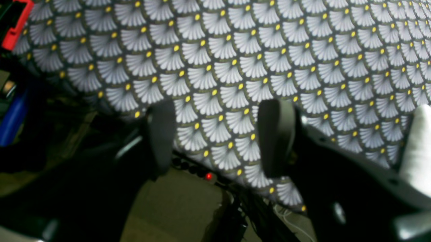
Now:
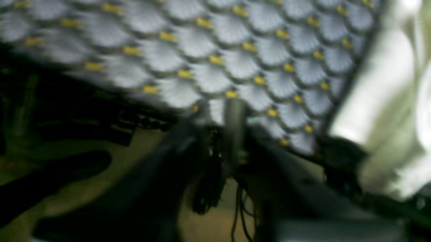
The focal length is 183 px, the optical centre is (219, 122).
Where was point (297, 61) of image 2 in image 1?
hidden
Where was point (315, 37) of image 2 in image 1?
[358, 146]
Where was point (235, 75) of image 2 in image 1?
hidden
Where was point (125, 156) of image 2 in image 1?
[150, 190]
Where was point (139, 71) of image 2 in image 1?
[236, 159]
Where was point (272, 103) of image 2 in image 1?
hidden
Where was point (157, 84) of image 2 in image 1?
[245, 169]
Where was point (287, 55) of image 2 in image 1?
hidden
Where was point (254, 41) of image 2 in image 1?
hidden
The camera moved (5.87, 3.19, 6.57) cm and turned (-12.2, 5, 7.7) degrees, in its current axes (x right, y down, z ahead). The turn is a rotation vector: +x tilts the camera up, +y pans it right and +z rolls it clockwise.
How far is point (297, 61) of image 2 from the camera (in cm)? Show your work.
In image 1: hidden, so can't triangulate
Depth by eye ~ 15.0 cm
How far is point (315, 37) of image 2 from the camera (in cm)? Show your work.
In image 1: (358, 146)
Lens distortion: small
With the camera's turn undone = (358, 146) rotated by (12.2, -5, -7.7) degrees = (334, 90)
Shift in y = 90 - 37 = 53 px
Pixels from centre = 90 - 122 = -32 px
Depth = (focal length * move down - pixels from centre * move ahead) / shift = (183 * 3.19 - (-32) * 6.57) / 53 = (583.77 - (-210.24)) / 53 = 794.01 / 53 = 15.0 cm
